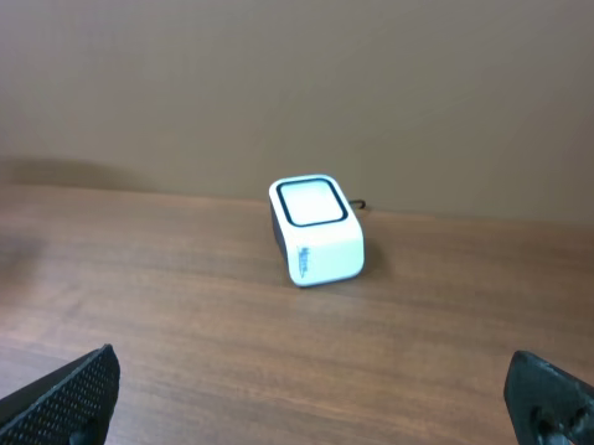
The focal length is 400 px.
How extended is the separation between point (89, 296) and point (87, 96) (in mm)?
413

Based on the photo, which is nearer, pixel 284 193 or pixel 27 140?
pixel 284 193

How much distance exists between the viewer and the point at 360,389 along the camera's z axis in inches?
12.63

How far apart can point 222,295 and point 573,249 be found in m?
0.442

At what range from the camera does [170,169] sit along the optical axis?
72.1 centimetres

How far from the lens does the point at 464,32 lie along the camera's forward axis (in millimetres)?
498

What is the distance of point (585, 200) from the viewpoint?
539mm

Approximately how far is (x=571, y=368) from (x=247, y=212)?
0.467 meters

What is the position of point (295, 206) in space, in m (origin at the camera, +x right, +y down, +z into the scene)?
(-0.001, -0.019, 0.476)

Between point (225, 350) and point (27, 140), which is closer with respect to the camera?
point (225, 350)

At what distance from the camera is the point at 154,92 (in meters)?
0.665

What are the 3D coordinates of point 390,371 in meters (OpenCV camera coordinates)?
(0.079, 0.126, 0.337)

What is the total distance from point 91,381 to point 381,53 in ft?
1.789

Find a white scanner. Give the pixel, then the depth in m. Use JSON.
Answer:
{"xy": [316, 232], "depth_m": 0.443}

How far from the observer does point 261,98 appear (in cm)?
61.5

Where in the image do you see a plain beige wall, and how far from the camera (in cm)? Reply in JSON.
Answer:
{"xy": [417, 86], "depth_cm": 54.2}

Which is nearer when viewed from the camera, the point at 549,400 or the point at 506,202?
the point at 549,400

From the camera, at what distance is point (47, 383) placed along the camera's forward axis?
75 mm

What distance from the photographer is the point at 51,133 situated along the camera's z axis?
2.507 feet
